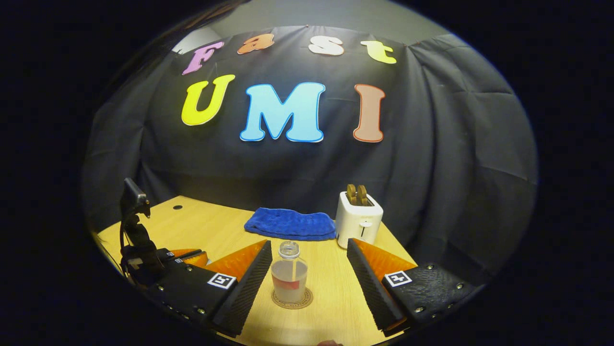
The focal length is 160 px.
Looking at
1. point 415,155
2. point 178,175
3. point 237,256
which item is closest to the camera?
point 237,256

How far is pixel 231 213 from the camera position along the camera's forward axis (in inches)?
23.45

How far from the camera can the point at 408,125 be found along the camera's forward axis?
1.786ft

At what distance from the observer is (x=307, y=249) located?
1.367ft

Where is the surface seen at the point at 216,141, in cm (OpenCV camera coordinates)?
(-42.0, -18.2, 58.8)

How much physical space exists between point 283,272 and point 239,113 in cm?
66.6

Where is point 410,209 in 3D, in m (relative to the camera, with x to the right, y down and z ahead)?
(0.438, 0.157, 0.539)

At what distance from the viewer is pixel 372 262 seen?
0.299 feet

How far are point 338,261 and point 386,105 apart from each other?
715 mm

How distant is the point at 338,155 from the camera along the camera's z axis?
1.890 feet

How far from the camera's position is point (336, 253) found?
396 millimetres

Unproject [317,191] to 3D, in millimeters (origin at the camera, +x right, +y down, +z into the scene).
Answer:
(37, 65, 601)

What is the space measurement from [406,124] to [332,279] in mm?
719

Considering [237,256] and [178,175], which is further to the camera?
[178,175]

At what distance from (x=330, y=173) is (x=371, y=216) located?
0.269 metres

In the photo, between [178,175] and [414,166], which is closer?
[414,166]

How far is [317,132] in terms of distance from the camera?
56.0cm

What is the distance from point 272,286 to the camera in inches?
10.07

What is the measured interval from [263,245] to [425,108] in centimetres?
82.8

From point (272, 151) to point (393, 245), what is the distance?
23.35 inches

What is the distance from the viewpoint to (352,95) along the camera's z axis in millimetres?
552

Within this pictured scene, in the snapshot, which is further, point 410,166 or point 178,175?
point 178,175

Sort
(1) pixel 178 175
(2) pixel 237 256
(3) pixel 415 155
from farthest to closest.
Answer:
(1) pixel 178 175 > (3) pixel 415 155 > (2) pixel 237 256
